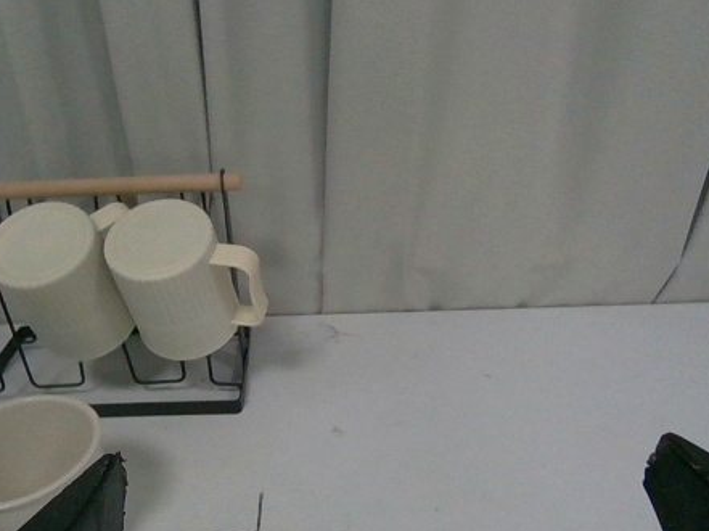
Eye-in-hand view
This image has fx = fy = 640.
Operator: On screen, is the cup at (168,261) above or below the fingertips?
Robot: Above.
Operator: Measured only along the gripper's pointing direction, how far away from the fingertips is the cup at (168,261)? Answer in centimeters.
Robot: 30.8 cm.
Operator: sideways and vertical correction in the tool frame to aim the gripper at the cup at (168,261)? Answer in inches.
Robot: 4.0 in left, 4.4 in down.
